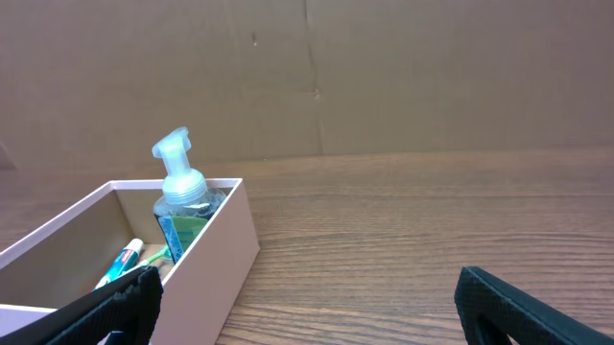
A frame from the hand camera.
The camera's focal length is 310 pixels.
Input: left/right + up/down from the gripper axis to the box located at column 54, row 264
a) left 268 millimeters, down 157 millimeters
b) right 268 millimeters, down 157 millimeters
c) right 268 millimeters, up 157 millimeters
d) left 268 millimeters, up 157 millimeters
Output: a) left 268 millimeters, down 157 millimeters
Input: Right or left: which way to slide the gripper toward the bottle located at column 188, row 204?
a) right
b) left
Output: b) left
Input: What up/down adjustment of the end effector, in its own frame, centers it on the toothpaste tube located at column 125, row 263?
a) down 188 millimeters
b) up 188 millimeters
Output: a) down 188 millimeters
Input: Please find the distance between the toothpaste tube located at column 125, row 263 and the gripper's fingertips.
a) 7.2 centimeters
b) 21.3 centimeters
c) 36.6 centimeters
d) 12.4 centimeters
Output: c) 36.6 centimeters
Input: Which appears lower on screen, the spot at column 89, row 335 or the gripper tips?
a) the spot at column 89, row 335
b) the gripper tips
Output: a) the spot at column 89, row 335
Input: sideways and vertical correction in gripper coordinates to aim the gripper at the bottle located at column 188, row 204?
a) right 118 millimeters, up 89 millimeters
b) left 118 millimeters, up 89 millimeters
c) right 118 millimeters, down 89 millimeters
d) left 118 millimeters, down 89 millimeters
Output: d) left 118 millimeters, down 89 millimeters
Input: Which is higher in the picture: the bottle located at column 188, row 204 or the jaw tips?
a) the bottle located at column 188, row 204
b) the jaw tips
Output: a) the bottle located at column 188, row 204
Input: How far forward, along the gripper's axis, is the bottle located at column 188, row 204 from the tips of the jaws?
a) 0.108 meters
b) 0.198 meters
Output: b) 0.198 meters
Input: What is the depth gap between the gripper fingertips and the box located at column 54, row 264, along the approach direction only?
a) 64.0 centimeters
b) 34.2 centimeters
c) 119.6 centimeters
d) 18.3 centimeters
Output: d) 18.3 centimeters
